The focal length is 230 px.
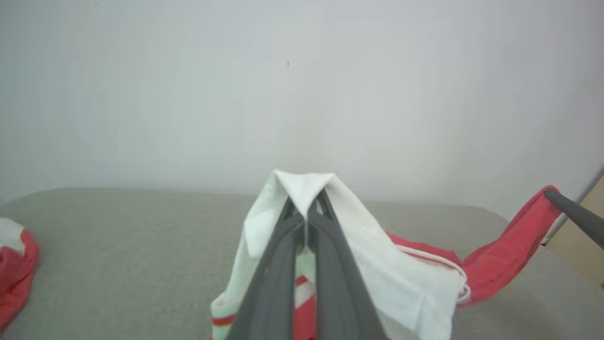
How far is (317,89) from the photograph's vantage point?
0.526 meters

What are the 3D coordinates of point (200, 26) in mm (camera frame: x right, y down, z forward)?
(-193, -291, 419)

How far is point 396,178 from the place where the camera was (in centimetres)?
70.3

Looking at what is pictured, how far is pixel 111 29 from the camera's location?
384mm

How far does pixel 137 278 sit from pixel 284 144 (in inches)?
15.46

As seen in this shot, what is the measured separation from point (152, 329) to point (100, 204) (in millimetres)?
290

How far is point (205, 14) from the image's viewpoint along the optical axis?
413mm

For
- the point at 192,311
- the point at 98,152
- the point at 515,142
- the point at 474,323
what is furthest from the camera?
the point at 515,142

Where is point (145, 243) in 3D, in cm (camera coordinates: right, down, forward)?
(-22.8, 9.1, 32.5)

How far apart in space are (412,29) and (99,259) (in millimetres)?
731

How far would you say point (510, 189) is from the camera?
2.903ft

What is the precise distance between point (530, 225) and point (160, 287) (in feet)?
1.463

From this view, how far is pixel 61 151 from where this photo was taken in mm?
440

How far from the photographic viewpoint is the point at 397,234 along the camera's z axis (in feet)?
1.575

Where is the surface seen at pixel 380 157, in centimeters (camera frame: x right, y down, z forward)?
(22.4, -6.9, 65.3)

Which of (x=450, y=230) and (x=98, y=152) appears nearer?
(x=98, y=152)

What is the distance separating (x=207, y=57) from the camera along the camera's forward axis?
445 millimetres

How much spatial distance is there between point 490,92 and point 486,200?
0.435 m

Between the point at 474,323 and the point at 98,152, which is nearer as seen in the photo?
the point at 474,323

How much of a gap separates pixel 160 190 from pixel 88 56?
0.948 ft

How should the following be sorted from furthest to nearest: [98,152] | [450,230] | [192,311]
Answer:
[450,230] > [98,152] > [192,311]

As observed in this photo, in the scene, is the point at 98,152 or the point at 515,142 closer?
the point at 98,152

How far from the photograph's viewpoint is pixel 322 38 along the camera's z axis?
481 mm
